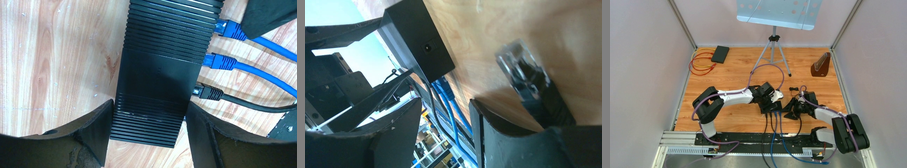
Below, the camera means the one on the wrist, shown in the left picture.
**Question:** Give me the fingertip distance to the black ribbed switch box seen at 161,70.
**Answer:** 0.041 metres

